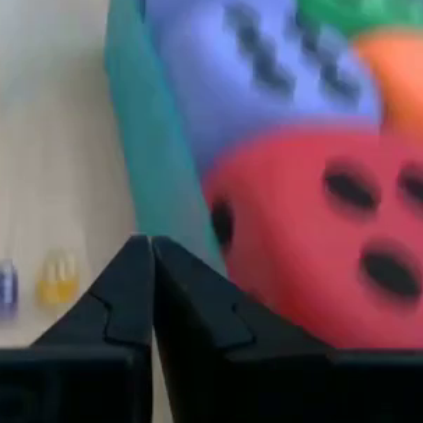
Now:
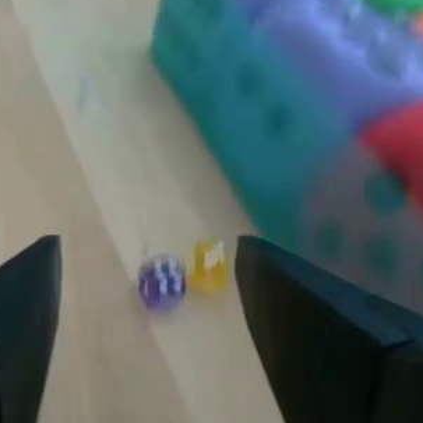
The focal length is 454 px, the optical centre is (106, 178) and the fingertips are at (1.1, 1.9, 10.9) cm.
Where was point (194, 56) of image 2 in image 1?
[119, 61]
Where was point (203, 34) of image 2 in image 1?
[126, 39]
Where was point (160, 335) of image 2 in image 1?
out of view
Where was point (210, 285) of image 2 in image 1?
[54, 296]
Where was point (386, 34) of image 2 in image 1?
[299, 51]
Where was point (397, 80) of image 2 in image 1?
[283, 103]
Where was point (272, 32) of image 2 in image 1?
[176, 43]
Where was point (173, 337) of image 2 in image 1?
out of view
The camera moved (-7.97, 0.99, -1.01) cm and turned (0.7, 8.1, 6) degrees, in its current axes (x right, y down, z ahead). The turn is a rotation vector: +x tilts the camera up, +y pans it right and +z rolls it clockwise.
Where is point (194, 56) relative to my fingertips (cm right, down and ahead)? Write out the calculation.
Match in image 1: (119, 61)
Lens distortion: small
With the camera's turn undone = (119, 61) rotated by (-0.7, -8.1, -6) degrees = (43, 69)
Shift in x = 43 - 194 = -151 px
Pixels from centre = 43 - 106 = -63 px
Depth = (focal length × move right - pixels from centre × move ahead) / shift = (454 × (-7.97) - (-63) × (-1.01)) / (-151) = (-3618.38 - 63.63) / (-151) = -3682.01 / (-151) = 24.4 cm
Right of the camera = (x - centre x) × depth / focal length = (194 - 106) × 24.4 / 454 = 4.7 cm
Down from the camera = (y - centre y) × depth / focal length = (56 - 178) × 24.4 / 454 = -6.6 cm
From the fingertips = (right, down, depth) - fingertips = (4.7, -6.6, 24.4) - (1.1, 1.9, 10.9) = (3.6, -8.5, 13.5) cm
Is that point where the fingertips would close? no
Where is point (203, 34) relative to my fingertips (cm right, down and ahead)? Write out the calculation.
Match in image 1: (126, 39)
Lens distortion: small
With the camera's turn undone = (126, 39) rotated by (-0.7, -8.1, -6) degrees = (47, 46)
Shift in x = 47 - 203 = -156 px
Pixels from centre = 47 - 106 = -59 px
Depth = (focal length × move right - pixels from centre × move ahead) / shift = (454 × (-7.97) - (-59) × (-1.01)) / (-156) = (-3618.38 - 59.59) / (-156) = -3677.97 / (-156) = 23.6 cm
Right of the camera = (x - centre x) × depth / focal length = (203 - 106) × 23.6 / 454 = 5.0 cm
Down from the camera = (y - centre y) × depth / focal length = (34 - 178) × 23.6 / 454 = -7.5 cm
From the fingertips = (right, down, depth) - fingertips = (5.0, -7.5, 23.6) - (1.1, 1.9, 10.9) = (3.9, -9.4, 12.7) cm
Is that point where the fingertips would close? no
